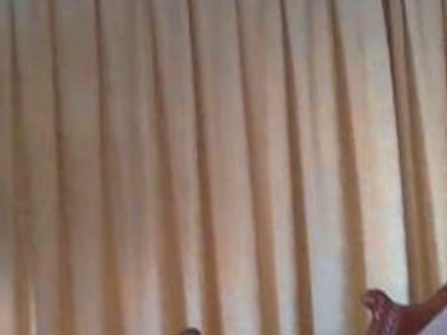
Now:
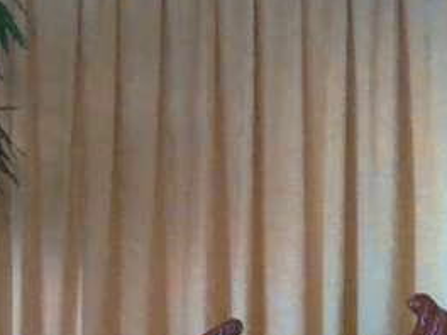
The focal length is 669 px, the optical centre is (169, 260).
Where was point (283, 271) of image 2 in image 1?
[236, 276]
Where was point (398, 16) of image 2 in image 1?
[331, 16]
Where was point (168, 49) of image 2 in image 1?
[105, 60]
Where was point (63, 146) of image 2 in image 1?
[5, 164]
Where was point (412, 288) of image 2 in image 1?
[364, 284]
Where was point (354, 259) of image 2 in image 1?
[305, 259]
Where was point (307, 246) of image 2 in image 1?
[258, 249]
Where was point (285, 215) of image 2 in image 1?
[234, 220]
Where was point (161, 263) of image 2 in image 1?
[113, 276]
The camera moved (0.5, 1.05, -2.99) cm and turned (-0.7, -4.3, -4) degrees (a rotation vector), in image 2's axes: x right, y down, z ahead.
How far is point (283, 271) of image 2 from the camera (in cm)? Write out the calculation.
In image 1: (236, 276)
Lens distortion: small
With the camera's turn undone = (236, 276) rotated by (0.7, 4.3, 4) degrees = (286, 274)
Shift in x = 286 - 283 = 3 px, too small to triangulate
Depth by eye: about 250.1 cm
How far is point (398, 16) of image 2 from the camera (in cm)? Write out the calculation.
In image 1: (331, 16)
Lens distortion: small
With the camera's turn undone = (331, 16) rotated by (0.7, 4.3, 4) degrees = (404, 15)
Shift in x = 404 - 398 = 6 px, too small to triangulate
Depth by eye: about 247.3 cm
